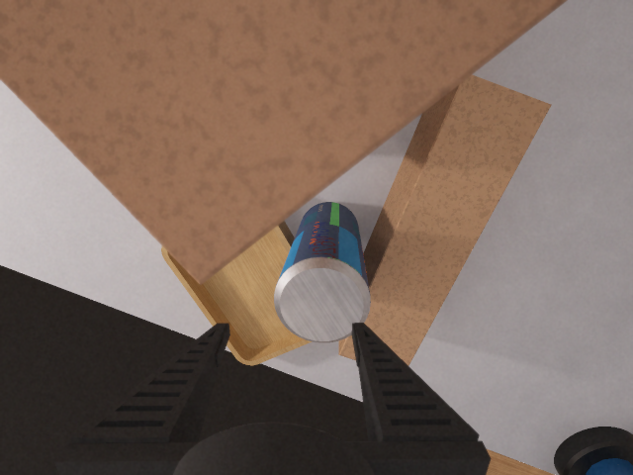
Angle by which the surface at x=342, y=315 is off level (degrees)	0°
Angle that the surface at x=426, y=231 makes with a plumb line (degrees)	90°
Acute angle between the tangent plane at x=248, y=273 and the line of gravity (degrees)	90°
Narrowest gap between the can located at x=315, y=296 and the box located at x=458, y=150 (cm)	1.1 cm
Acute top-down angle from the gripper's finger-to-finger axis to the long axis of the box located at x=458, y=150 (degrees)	72°
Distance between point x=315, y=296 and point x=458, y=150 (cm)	12.9 cm
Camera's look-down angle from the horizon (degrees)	70°
